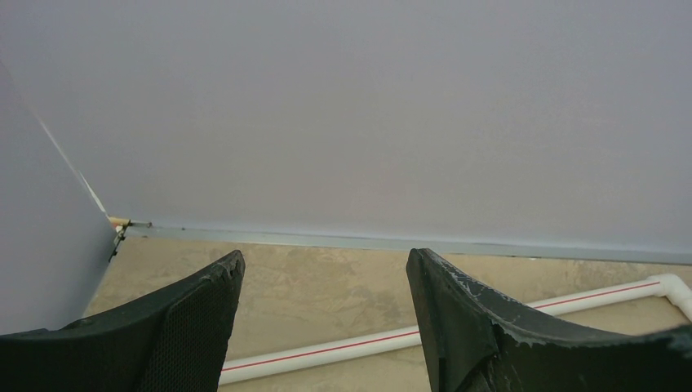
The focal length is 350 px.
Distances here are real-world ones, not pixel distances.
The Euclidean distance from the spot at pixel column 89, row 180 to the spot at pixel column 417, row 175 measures 486 millimeters.
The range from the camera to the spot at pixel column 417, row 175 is 512 millimeters.
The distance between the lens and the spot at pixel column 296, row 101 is 421 millimeters.
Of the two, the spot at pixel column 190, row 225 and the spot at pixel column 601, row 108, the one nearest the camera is the spot at pixel column 601, row 108.
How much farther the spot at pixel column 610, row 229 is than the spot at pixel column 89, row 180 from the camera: 93 millimeters.
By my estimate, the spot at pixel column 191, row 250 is 550 millimeters from the camera.
